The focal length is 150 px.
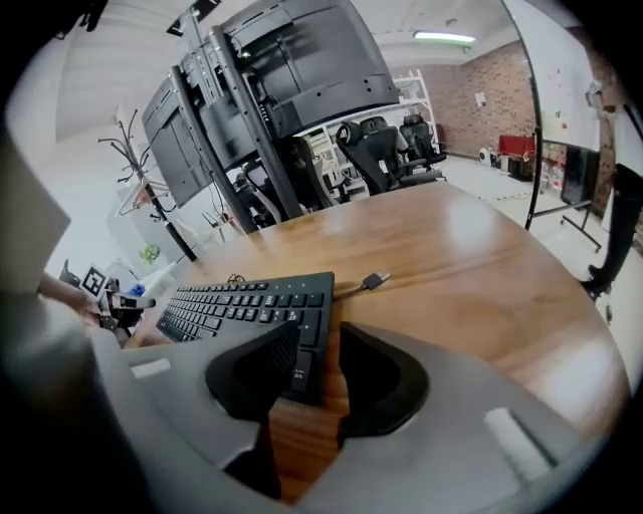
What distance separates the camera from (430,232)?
0.202 meters

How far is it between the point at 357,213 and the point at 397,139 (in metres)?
1.754

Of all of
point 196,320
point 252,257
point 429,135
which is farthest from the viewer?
point 429,135

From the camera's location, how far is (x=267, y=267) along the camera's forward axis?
0.951 feet

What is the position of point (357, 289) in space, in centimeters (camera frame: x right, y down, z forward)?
(4.0, 4.3, 17.4)

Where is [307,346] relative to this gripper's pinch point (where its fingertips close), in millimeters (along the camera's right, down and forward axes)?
(-8, 36, 23)

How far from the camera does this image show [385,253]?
0.205 metres

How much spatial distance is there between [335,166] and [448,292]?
9.366 ft

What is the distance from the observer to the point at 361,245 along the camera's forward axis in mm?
239

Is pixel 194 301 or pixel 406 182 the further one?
pixel 406 182

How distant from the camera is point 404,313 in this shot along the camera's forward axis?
0.130 m

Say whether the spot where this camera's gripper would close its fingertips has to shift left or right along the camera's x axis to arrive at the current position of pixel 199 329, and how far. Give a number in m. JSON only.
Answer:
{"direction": "left", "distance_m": 0.152}

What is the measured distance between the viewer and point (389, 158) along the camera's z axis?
1.492 m

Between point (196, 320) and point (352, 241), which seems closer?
point (196, 320)

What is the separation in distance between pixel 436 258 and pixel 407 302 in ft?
0.248

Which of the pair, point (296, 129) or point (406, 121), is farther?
point (406, 121)

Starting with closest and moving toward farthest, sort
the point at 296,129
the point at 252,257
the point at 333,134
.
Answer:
1. the point at 252,257
2. the point at 296,129
3. the point at 333,134

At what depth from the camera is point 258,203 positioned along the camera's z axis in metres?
2.117

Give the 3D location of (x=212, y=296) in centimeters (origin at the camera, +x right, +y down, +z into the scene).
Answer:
(-16.2, 6.3, 18.7)

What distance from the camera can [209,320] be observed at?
0.152 m

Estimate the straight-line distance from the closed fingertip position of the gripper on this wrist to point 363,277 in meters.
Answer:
0.101

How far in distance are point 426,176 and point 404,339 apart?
2.978 feet

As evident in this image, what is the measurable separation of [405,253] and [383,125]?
1.842m

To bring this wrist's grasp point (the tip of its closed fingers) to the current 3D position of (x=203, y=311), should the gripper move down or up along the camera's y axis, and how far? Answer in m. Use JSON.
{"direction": "down", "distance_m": 0.026}

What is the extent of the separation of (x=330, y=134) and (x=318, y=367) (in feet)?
11.124

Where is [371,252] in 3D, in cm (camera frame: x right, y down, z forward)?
(7.1, -0.1, 21.8)

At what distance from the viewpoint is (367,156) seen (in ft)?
3.357
